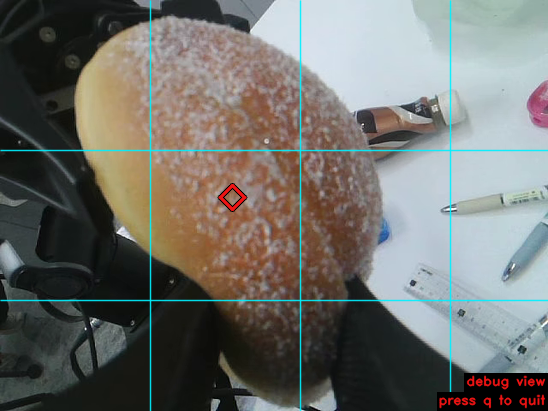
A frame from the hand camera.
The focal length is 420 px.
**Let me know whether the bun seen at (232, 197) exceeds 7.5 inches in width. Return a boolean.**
False

